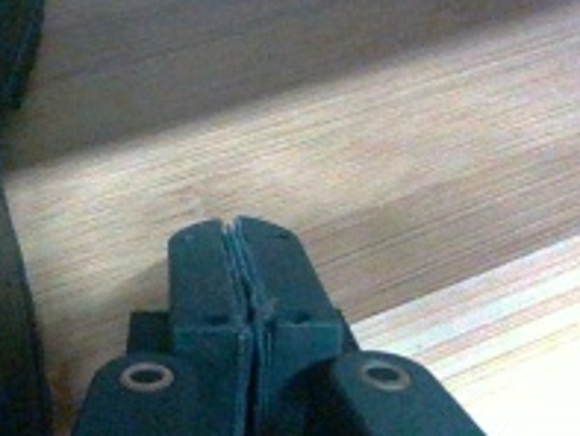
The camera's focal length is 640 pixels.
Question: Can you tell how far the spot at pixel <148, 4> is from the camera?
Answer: The camera is separated from the spot at pixel <148, 4> by 16.8 centimetres.

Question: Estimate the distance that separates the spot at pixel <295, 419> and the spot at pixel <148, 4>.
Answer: As the crow flies, the spot at pixel <295, 419> to the spot at pixel <148, 4> is 12.7 centimetres.

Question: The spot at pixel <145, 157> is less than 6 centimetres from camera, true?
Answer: no

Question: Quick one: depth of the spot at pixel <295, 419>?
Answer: As far as I can tell, the spot at pixel <295, 419> is 7.9 centimetres from the camera.

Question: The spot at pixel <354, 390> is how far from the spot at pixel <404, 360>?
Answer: The Euclidean distance from the spot at pixel <404, 360> to the spot at pixel <354, 390> measures 1.0 centimetres.

